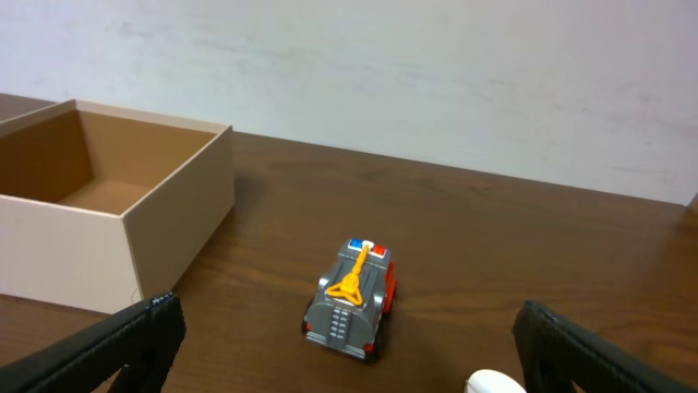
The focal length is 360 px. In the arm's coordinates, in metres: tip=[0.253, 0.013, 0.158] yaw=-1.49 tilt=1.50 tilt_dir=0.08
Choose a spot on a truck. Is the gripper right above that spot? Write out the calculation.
Truck: at (351, 297)
Where the gripper would land: below the picture
Offset right in the picture ≈ 0.010 m
Offset up in the picture ≈ 0.108 m
Picture right, in the arm's axes = (cos(yaw), sin(yaw)) = (cos(-1.49), sin(-1.49)) = (0.081, -0.997)
Picture up, in the arm's axes = (-sin(yaw), cos(yaw)) = (0.997, 0.081)
Move = offset right × picture right + offset up × picture up = 0.010 × (0.081, -0.997) + 0.108 × (0.997, 0.081) = (0.108, -0.001) m
Target = tip + move = (0.253, 0.013) + (0.108, -0.001) = (0.361, 0.012) m
Distance to move = √(0.108² + (-0.001)²) = 0.108 m
Lined up (within 0.02 m)? 0.108 ≥ 0.02, so no
